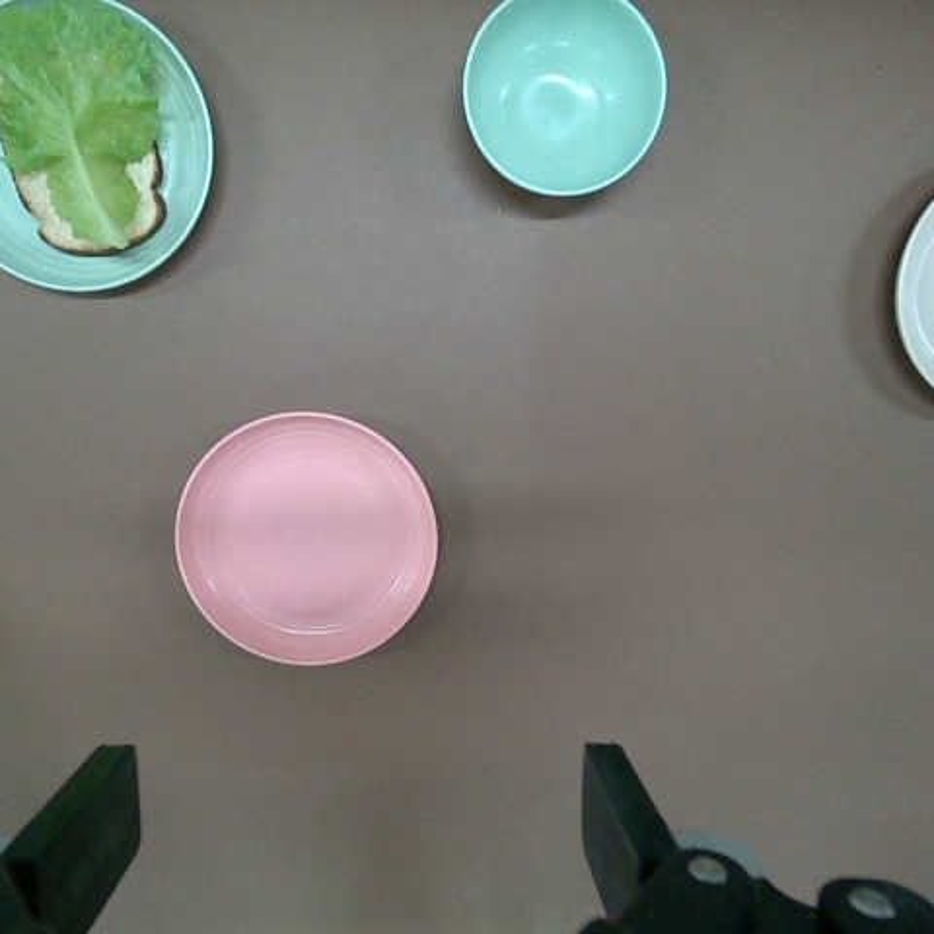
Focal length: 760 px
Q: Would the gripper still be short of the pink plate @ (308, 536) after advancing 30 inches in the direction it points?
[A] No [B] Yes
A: A
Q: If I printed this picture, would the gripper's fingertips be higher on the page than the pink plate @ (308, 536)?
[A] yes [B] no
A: B
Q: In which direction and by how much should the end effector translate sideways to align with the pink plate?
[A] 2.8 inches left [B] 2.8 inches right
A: A
